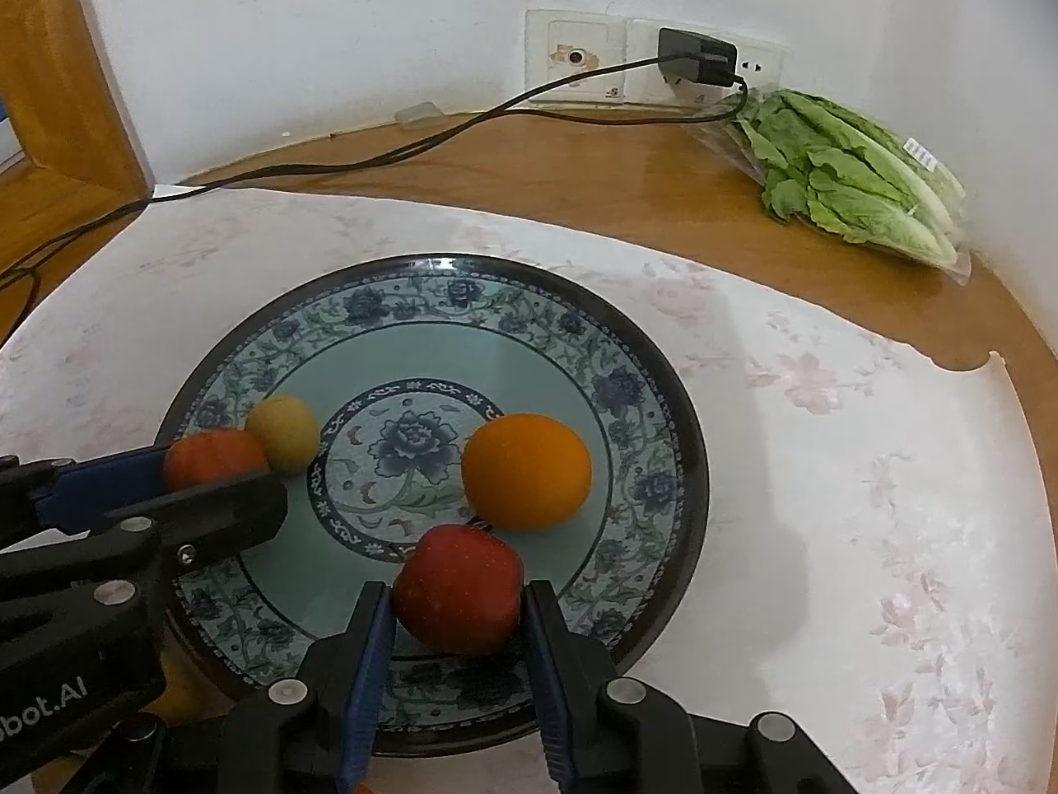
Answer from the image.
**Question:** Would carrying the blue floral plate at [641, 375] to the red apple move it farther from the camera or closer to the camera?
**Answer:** closer

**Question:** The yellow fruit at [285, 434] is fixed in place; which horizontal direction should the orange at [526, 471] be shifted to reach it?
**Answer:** left

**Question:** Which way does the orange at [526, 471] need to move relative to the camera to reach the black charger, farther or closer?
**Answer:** farther

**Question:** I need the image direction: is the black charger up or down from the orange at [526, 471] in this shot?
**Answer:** up

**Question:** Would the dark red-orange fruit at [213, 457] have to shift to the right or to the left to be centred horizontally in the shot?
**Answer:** right

